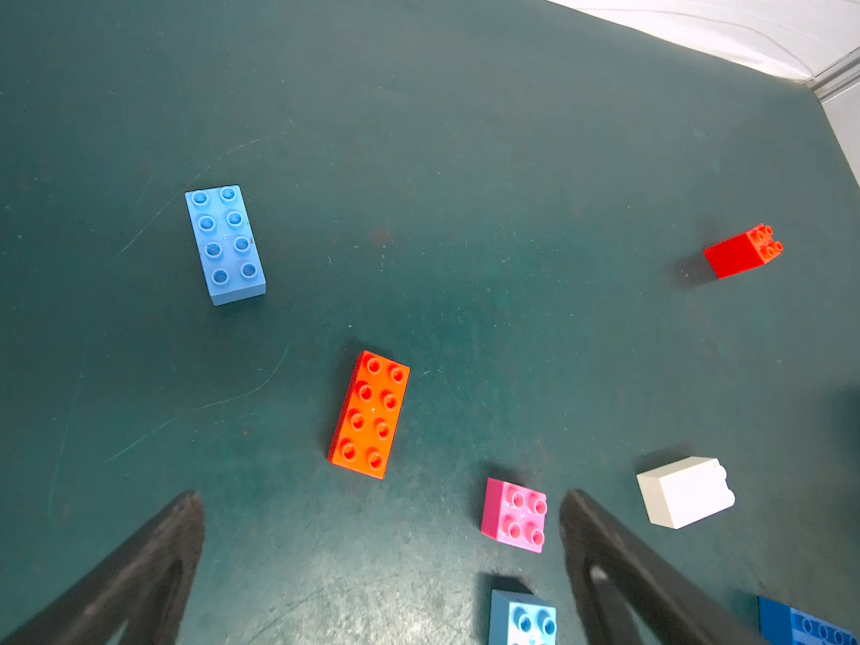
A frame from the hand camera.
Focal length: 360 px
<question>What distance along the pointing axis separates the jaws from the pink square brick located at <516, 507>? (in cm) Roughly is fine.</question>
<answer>8 centimetres</answer>
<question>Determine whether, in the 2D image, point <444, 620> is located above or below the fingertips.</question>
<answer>below</answer>
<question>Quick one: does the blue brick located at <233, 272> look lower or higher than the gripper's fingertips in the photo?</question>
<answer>higher</answer>
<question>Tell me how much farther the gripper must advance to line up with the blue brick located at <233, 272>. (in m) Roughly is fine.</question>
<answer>0.14 metres</answer>
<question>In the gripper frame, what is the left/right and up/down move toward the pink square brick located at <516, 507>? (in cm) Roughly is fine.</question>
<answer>8 centimetres to the right, 11 centimetres down</answer>
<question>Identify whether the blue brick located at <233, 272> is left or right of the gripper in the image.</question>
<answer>left</answer>
